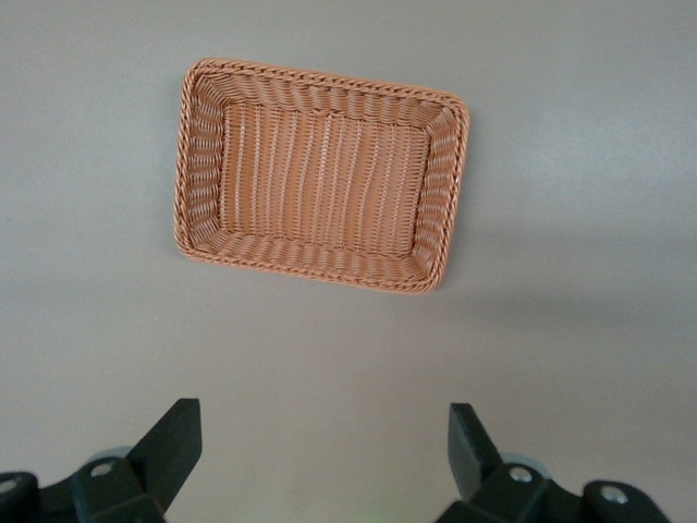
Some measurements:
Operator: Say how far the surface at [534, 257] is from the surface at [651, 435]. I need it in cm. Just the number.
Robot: 32.8
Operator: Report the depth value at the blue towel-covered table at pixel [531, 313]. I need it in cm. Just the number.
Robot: Not in this picture.
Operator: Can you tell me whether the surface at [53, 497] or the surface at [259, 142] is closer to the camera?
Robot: surface at [53, 497]
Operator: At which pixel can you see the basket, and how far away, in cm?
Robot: [202, 163], 54.1 centimetres
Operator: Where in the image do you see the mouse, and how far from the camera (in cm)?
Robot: Mouse not found.
